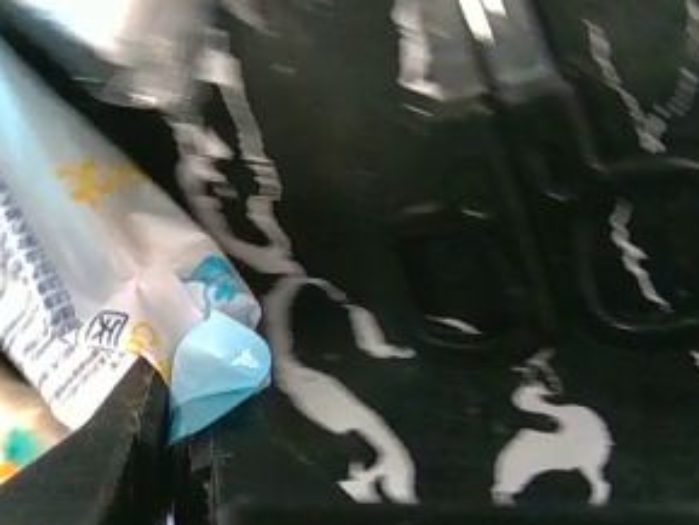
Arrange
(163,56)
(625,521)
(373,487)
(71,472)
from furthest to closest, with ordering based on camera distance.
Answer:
(373,487), (163,56), (71,472), (625,521)

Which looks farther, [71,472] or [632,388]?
[632,388]

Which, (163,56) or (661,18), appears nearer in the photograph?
(661,18)

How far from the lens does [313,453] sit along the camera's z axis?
202 mm

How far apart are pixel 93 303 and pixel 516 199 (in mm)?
70

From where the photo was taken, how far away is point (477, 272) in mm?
167

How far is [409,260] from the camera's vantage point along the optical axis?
0.564ft

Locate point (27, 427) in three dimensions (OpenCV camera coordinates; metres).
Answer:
(-0.074, 0.038, 0.211)

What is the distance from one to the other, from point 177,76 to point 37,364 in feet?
0.19

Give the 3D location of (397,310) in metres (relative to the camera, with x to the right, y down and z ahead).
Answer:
(0.008, 0.009, 0.177)

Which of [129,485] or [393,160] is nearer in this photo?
[129,485]

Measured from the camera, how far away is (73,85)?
0.18m

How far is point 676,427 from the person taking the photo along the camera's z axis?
0.17 metres

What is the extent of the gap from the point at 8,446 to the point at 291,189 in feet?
0.31

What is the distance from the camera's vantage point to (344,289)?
0.592 feet

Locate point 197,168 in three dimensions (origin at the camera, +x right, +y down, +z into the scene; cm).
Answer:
(-3.0, -1.8, 18.3)

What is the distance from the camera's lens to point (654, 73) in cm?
14.2

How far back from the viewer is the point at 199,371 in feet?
0.42

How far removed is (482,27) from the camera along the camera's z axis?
14.8 centimetres

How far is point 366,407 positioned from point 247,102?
6.4 centimetres

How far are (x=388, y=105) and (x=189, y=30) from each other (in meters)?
0.04

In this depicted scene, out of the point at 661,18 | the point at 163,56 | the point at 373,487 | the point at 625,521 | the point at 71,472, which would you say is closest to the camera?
the point at 625,521

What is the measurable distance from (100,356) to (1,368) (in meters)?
0.09
